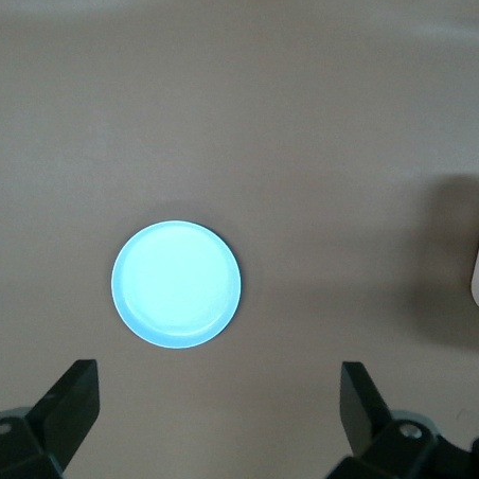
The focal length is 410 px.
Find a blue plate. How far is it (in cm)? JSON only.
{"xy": [176, 280], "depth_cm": 60.5}
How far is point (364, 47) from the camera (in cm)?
58.4
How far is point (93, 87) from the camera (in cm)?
58.8
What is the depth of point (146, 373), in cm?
61.8
